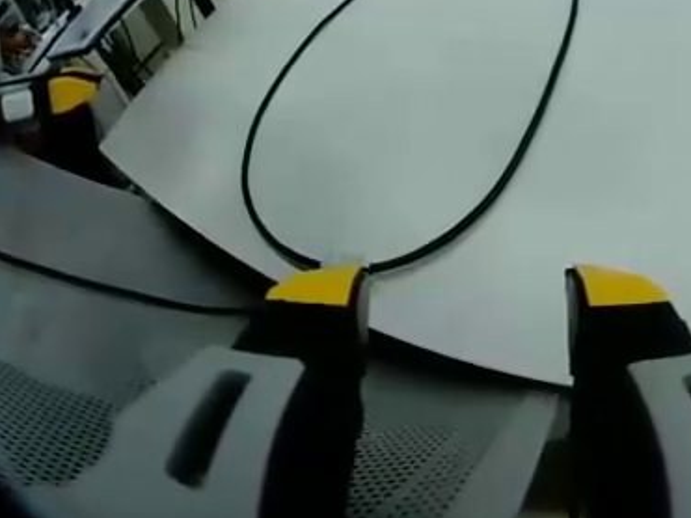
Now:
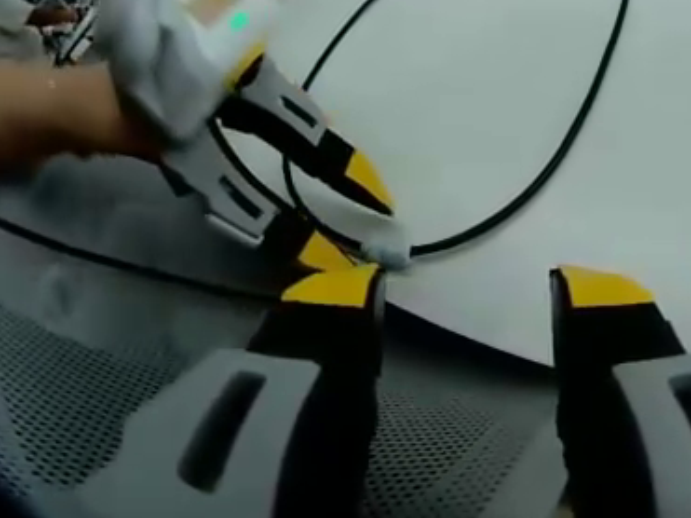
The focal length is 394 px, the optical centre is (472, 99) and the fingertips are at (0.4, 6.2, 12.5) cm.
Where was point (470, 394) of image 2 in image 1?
[427, 405]
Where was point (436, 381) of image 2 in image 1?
[393, 394]
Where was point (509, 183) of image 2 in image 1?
[463, 199]
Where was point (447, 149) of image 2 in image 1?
[401, 168]
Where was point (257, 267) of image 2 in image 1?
[226, 284]
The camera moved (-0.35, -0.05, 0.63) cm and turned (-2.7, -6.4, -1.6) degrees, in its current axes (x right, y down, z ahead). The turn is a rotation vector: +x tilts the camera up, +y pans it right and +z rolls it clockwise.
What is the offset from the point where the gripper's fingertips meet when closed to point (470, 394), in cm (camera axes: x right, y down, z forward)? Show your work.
In image 1: (427, 405)
Lens distortion: too large to triangulate
Depth: about 15.5 cm
Right of the camera: about -0.1 cm
Down from the camera: about 14.6 cm
Offset = (right, down, depth) - fingertips = (-0.1, 14.6, 15.5) - (0.4, 6.2, 12.5) = (-0.5, 8.4, 3.0) cm
Between the fingers? no
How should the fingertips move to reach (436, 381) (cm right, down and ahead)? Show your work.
In image 1: (393, 394)
Lens distortion: too large to triangulate
Depth: about 16.5 cm
Right of the camera: about -1.9 cm
Down from the camera: about 14.6 cm
Offset = (right, down, depth) - fingertips = (-1.9, 14.6, 16.5) - (0.4, 6.2, 12.5) = (-2.3, 8.4, 4.0) cm
Between the fingers? no
